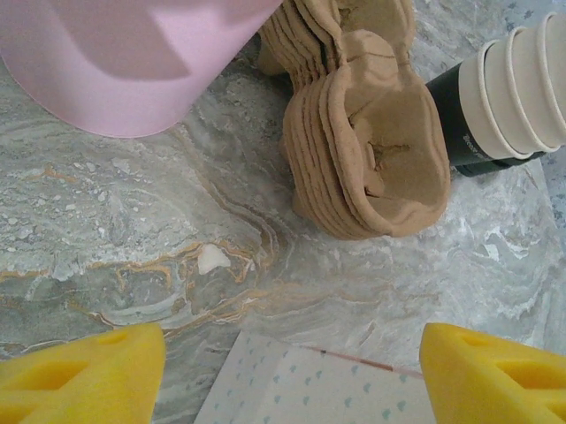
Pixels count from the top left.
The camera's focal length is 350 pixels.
Operator: The pink holder located at [124, 62] and pixel [472, 189]: distance? A rough figure will do.
Robot: around 406 millimetres
Operator: How far is the pink holder located at [124, 62] from where the picture was taken? A rough figure will do.
Robot: around 128 millimetres
Operator: whats closer to the camera pixel [60, 329] or pixel [472, 189]
Robot: pixel [60, 329]
Operator: Which one is closer to the lens, pixel [529, 284] or pixel [122, 299], in this image?
Robot: pixel [122, 299]
